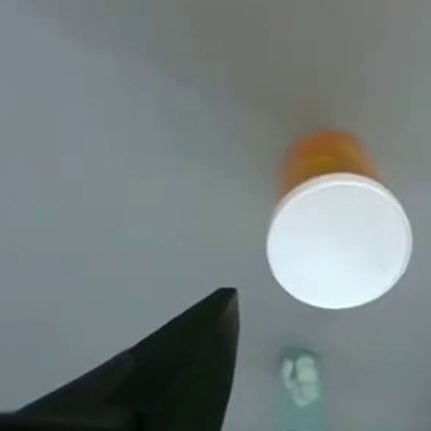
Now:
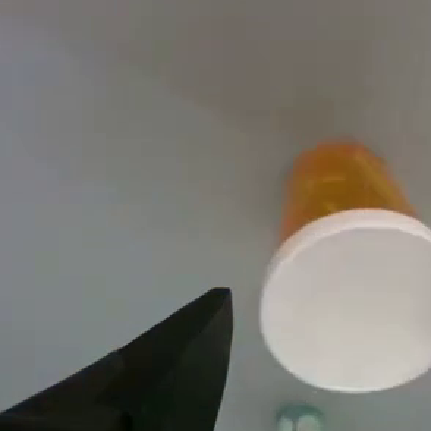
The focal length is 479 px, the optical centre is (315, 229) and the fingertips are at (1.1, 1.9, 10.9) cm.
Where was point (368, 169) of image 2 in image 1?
[349, 149]
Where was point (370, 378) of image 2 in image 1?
[347, 299]
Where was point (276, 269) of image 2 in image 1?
[276, 216]
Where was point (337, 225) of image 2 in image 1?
[319, 184]
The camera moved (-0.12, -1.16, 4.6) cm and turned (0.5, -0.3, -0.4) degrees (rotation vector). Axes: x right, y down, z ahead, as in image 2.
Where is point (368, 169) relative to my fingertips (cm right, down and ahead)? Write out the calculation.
In image 1: (349, 149)
Lens distortion: small
With the camera's turn undone = (349, 149) rotated by (-0.5, 0.3, 0.4) degrees = (352, 154)
Shift in x = 352 - 368 = -16 px
Pixels from centre = 352 - 315 = 37 px
Depth = (focal length * move right - pixels from centre * move ahead) / shift = (479 * (-0.12) - 37 * 4.6) / (-16) = (-57.48 - 170.2) / (-16) = -227.68 / (-16) = 14.2 cm
Right of the camera = (x - centre x) * depth / focal length = (368 - 315) * 14.2 / 479 = 1.6 cm
Down from the camera = (y - centre y) * depth / focal length = (169 - 229) * 14.2 / 479 = -1.8 cm
From the fingertips = (right, down, depth) - fingertips = (1.6, -1.8, 14.2) - (1.1, 1.9, 10.9) = (0.5, -3.7, 3.3) cm
If I closed now, would that point be between the fingertips? no
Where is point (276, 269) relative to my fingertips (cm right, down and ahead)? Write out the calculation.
In image 1: (276, 216)
Lens distortion: small
With the camera's turn undone = (276, 216) rotated by (-0.5, 0.3, 0.4) degrees = (279, 220)
Shift in y = 220 - 269 = -49 px
Pixels from centre = 220 - 229 = -9 px
Depth = (focal length * move down - pixels from centre * move ahead) / shift = (479 * (-1.16) - (-9) * 4.6) / (-49) = (-555.64 - (-41.4)) / (-49) = -514.24 / (-49) = 10.5 cm
Right of the camera = (x - centre x) * depth / focal length = (276 - 315) * 10.5 / 479 = -0.9 cm
Down from the camera = (y - centre y) * depth / focal length = (269 - 229) * 10.5 / 479 = 0.9 cm
From the fingertips = (right, down, depth) - fingertips = (-0.9, 0.9, 10.5) - (1.1, 1.9, 10.9) = (-2.0, -1.0, -0.4) cm
If I closed now, would that point be between the fingertips? maybe
